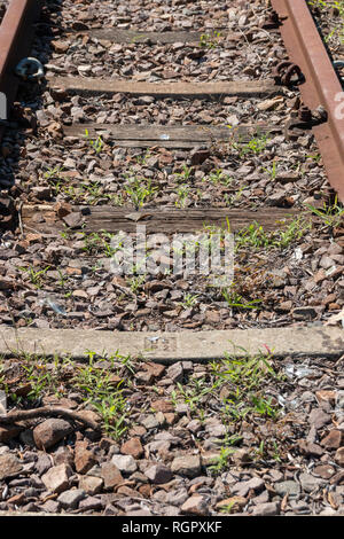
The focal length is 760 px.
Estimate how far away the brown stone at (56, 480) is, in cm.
257.8
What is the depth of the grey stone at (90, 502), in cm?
248.4
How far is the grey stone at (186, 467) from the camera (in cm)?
261.1
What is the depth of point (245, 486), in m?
2.54
